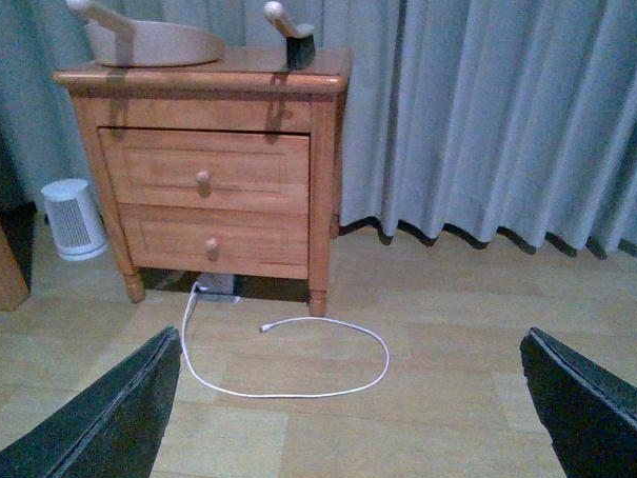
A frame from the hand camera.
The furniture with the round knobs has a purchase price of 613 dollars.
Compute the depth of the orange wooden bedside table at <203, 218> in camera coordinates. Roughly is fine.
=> About 32 in
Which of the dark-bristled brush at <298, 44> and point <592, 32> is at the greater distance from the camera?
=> Point <592, 32>
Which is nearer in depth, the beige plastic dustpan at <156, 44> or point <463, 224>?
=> The beige plastic dustpan at <156, 44>
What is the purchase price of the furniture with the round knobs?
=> Its purchase price is 613 dollars.
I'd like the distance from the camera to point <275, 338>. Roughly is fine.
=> About 34 in
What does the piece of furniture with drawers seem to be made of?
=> It seems to be made of wood.
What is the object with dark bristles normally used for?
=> It is normally used for sweeping up dust and dirt.
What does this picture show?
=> A piece of furniture with drawers stands in front of blue-grey curtains, with a pale dustpan and a dark-bristled brush on top and a white cable on the floor.
